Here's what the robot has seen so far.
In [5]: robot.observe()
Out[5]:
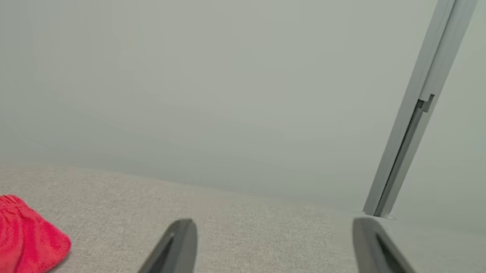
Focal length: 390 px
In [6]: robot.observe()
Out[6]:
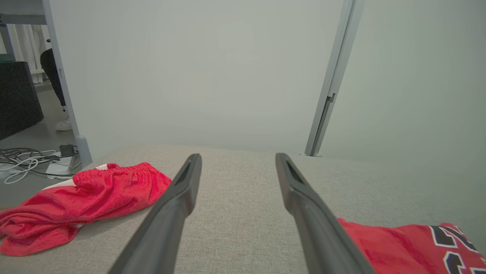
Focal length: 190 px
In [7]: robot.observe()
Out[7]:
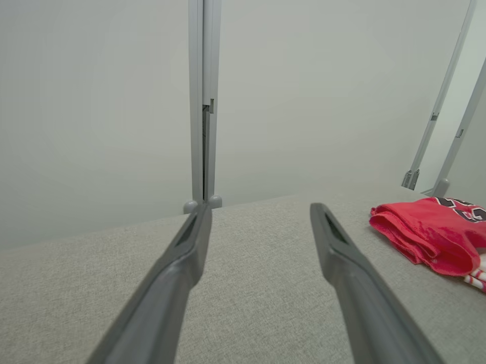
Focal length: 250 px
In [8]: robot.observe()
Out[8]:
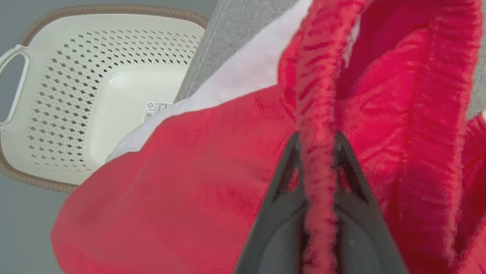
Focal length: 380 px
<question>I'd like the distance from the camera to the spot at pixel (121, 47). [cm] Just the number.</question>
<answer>63</answer>
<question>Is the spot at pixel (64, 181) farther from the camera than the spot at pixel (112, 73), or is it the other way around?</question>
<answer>spot at pixel (112, 73)</answer>
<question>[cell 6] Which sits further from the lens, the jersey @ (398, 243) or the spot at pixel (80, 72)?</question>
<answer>spot at pixel (80, 72)</answer>
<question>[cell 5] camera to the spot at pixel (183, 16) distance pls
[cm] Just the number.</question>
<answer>70</answer>
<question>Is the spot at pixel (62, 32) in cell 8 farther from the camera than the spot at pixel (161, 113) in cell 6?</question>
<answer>No.</answer>
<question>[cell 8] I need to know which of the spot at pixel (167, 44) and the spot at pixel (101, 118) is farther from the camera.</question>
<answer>spot at pixel (101, 118)</answer>
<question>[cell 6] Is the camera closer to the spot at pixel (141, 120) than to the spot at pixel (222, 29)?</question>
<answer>No.</answer>
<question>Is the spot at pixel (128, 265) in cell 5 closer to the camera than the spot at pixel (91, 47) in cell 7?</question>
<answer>Yes.</answer>
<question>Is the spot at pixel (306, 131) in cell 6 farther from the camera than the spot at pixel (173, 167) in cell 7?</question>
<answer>Yes.</answer>
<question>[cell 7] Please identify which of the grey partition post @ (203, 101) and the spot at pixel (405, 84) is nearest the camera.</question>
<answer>grey partition post @ (203, 101)</answer>
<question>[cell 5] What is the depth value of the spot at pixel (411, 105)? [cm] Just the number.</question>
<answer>74</answer>
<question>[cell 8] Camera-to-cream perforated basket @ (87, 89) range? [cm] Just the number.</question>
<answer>67</answer>
